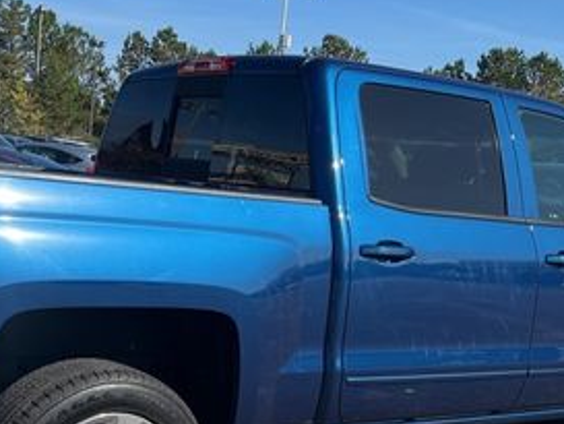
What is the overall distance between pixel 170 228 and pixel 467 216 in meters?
1.48

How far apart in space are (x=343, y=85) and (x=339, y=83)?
20 millimetres

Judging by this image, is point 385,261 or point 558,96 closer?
point 385,261

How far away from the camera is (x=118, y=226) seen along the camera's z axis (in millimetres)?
3253

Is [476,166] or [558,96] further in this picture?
[558,96]

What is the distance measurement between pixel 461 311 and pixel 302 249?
0.88m

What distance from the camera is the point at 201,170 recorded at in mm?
4514

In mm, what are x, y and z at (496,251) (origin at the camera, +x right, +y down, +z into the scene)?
(890, 167, 4332)

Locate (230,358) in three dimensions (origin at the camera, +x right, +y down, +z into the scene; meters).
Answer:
(-0.19, 0.53, 3.64)

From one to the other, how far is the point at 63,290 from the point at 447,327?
1.73m

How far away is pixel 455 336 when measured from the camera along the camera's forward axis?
13.9 feet

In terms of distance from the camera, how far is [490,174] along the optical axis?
453cm

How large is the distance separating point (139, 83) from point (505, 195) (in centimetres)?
185

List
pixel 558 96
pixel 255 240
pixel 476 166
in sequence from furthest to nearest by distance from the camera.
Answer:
pixel 558 96, pixel 476 166, pixel 255 240

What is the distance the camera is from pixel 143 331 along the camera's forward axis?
146 inches

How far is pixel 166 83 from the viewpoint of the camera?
488cm

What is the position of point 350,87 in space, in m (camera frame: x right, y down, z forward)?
(0.26, -0.48, 4.10)

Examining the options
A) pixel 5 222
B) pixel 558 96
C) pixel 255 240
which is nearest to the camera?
pixel 5 222

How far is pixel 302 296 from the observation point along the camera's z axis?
3.69 metres

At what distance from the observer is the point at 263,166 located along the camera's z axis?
417cm

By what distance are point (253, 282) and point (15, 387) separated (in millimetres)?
891

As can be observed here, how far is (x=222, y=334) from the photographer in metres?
3.62

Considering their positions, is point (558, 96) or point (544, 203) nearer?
point (544, 203)
